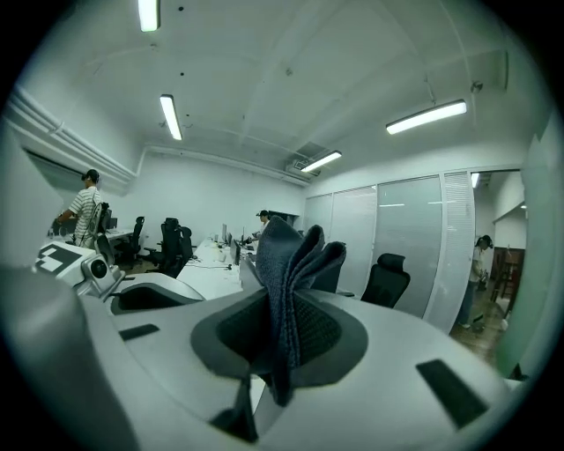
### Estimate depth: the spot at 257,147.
11.3 ft

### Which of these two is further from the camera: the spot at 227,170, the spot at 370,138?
the spot at 227,170

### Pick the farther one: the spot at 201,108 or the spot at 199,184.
the spot at 199,184

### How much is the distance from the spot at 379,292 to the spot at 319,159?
8.7 ft

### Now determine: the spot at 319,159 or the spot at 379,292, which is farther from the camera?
the spot at 319,159

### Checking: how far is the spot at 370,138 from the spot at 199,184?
14.0 ft

